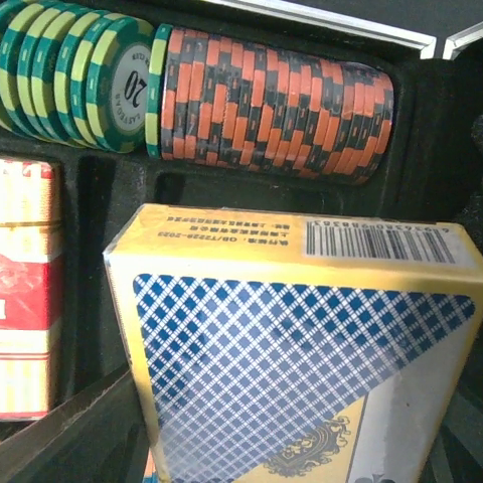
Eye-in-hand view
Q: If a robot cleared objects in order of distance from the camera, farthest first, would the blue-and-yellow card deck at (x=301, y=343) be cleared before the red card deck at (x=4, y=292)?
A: no
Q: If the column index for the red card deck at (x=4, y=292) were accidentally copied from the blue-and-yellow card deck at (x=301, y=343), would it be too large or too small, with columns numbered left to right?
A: too large
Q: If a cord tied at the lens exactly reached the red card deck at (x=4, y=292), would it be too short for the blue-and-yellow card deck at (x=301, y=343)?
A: no
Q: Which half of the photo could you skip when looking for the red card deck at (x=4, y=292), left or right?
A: right
